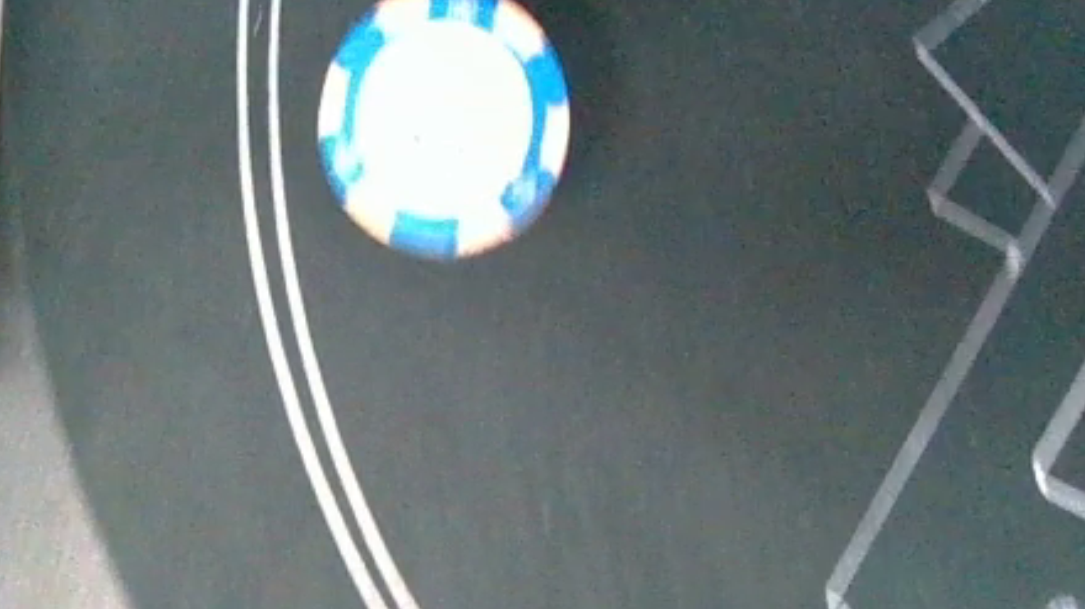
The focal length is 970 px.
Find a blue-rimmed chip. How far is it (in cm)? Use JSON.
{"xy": [445, 92], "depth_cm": 15.0}
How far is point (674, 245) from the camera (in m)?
0.168
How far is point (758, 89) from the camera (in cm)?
16.3
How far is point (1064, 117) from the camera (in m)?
0.159
